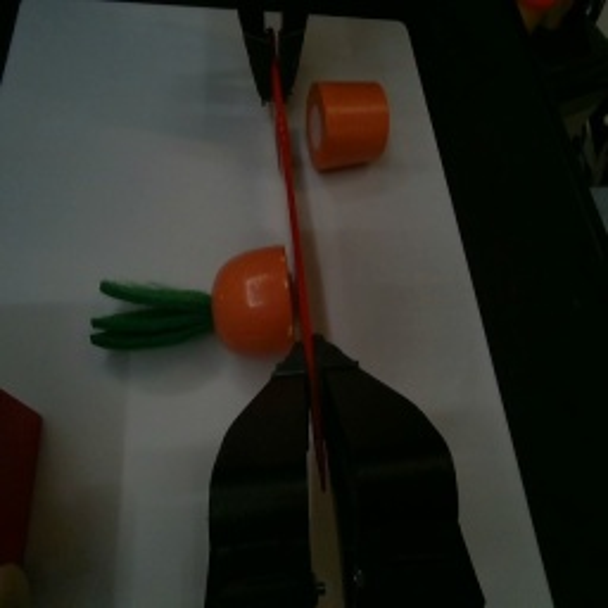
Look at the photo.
Q1. What's the distance to point (276, 545) from the camera position?
A1. 7.0 centimetres

Q2. Point (262, 511) — depth?
A2. 7.0 centimetres

Q3. Estimate depth: point (269, 509).
A3. 7.0 centimetres

Q4. Could you tell me how far apart point (276, 545) and point (262, 511) really are?
A4. 0.5 centimetres

